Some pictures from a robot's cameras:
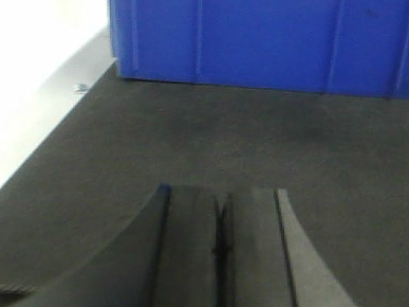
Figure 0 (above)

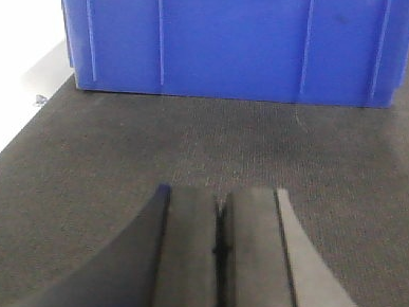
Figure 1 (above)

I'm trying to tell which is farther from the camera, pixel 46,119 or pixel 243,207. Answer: pixel 46,119
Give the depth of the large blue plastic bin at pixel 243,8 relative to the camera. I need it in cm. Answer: The depth is 46.5 cm.
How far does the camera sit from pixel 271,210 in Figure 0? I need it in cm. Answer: Its depth is about 10.9 cm.
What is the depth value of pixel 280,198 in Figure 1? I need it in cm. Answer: About 11.5 cm.
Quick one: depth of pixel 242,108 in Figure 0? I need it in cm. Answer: 49.8 cm or so.
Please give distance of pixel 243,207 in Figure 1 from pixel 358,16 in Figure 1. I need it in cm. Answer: It's about 39.9 cm.
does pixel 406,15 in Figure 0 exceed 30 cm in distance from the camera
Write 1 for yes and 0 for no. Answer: 1
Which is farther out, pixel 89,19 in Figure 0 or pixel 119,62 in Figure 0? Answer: Pixel 89,19 in Figure 0, I'd say.
